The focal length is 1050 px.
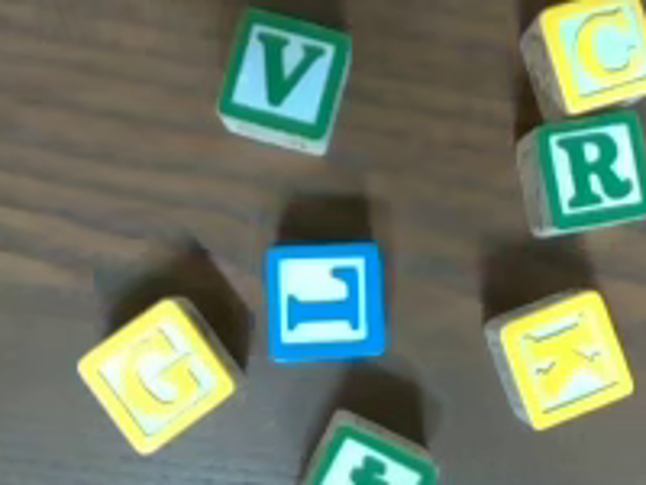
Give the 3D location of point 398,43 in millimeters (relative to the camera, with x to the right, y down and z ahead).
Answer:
(23, -60, 313)

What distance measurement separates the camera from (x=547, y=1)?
0.314 metres

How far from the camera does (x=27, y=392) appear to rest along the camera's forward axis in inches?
12.20

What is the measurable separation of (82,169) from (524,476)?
0.514 ft

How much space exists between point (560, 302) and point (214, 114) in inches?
4.49

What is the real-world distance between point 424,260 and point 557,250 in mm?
40

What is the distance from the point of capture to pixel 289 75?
0.283 m

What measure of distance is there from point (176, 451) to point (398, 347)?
70mm

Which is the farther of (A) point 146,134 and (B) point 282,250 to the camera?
(A) point 146,134

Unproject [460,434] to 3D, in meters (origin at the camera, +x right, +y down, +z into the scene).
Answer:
(0.041, 0.056, 0.308)

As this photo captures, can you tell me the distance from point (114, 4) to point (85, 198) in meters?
0.057

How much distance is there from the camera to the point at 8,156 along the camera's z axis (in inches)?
12.31

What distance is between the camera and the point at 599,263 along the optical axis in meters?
0.310

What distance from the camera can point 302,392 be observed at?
0.309 m

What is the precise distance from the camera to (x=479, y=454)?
1.011 feet

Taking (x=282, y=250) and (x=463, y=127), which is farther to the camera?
(x=463, y=127)

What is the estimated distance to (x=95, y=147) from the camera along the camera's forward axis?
0.313m

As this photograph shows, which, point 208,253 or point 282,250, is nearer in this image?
point 282,250

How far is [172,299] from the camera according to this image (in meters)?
0.281

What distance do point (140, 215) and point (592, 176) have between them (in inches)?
5.10

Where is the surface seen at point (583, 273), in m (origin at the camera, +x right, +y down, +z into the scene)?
(0.079, 0.009, 0.310)
